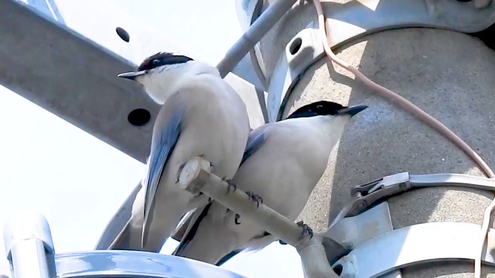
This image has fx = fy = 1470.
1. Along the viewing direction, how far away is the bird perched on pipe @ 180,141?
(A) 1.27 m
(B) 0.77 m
(A) 1.27 m
